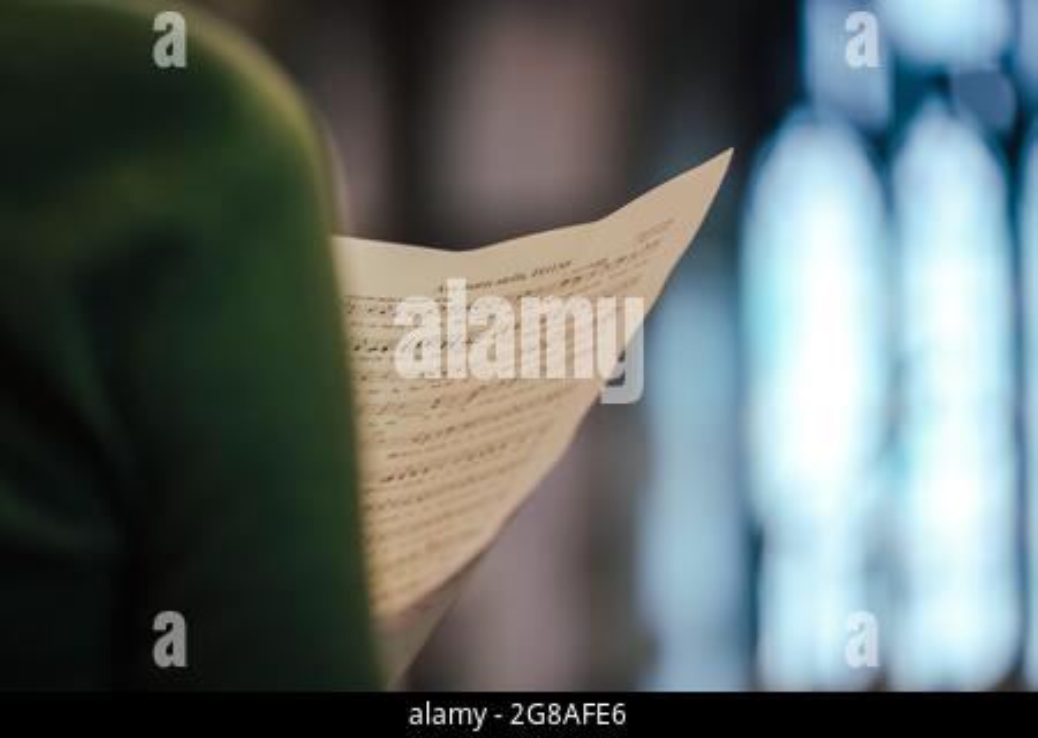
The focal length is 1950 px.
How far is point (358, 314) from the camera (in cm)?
87.6
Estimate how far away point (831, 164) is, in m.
0.938
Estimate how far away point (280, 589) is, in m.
0.624
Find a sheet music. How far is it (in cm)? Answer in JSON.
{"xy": [492, 420], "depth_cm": 82.7}
